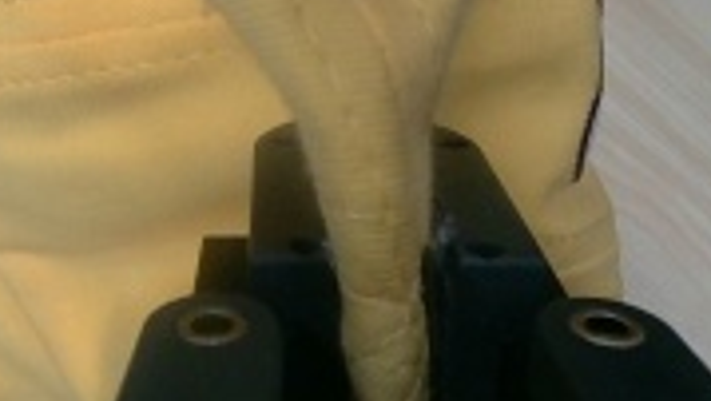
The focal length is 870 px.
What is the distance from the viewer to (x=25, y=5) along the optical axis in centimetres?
12.8

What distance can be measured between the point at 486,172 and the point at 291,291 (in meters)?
0.028

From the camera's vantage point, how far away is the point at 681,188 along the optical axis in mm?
414

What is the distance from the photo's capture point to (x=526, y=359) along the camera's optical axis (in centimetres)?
7.7

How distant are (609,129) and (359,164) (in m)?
0.357

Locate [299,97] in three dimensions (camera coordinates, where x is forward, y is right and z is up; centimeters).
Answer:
(8.1, -0.5, 1.0)

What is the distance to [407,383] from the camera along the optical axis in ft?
0.277

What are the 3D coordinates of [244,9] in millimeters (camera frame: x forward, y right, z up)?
(79, -10, 18)

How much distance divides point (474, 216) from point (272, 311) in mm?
24

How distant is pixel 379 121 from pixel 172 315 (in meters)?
0.026

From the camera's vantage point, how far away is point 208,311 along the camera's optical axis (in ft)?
0.245

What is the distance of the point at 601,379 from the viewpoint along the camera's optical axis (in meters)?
0.068

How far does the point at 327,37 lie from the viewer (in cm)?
8.0

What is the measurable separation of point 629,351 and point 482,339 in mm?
13

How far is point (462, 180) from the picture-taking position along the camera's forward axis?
9.4 cm

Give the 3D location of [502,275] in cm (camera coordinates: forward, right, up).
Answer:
(7.8, 1.3, -0.7)

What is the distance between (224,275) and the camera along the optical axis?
0.284 ft
